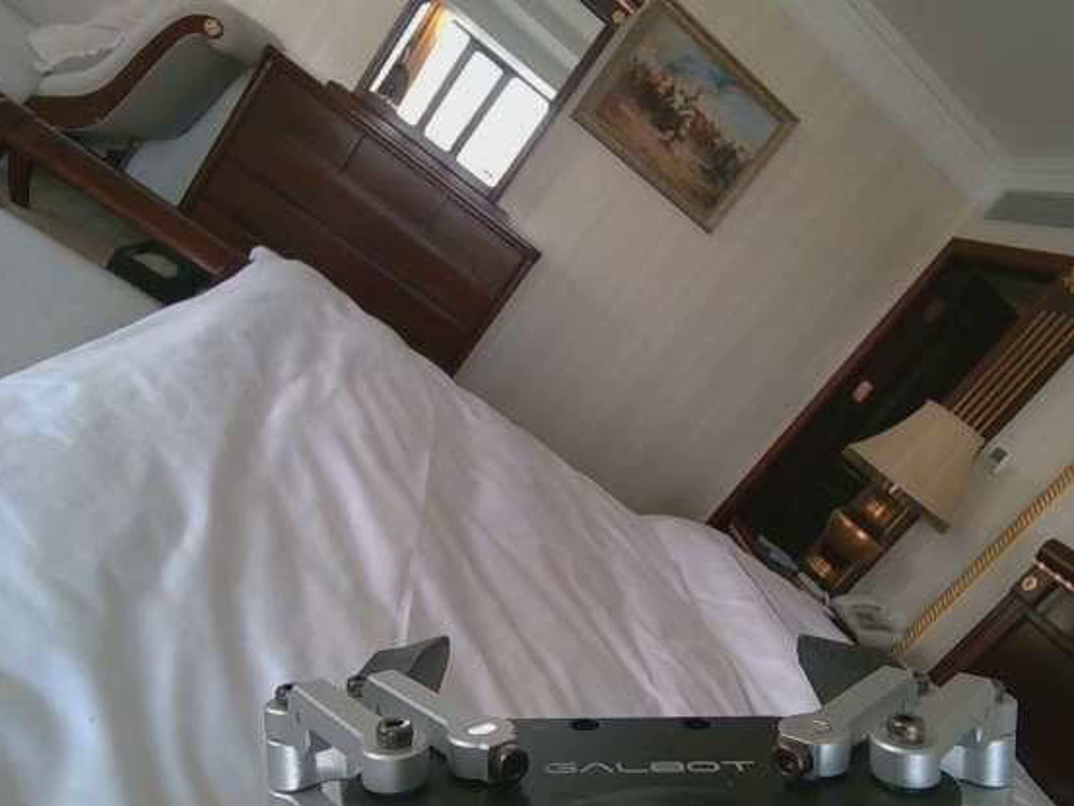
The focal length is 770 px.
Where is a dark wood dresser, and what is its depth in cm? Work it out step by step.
Location: (305, 175)
Edge pixels: (224, 129), (508, 296)
Size in the image = sqrt((508 - 224)^2 + (296 - 129)^2) = 329 px
Real size ≈ 115.2 cm
Depth = focal length * real size / size in the image = 770 * 115.2 / 329 = 269.6 cm
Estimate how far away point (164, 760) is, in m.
0.454
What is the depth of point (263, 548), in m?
0.687
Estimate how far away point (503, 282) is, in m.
2.995
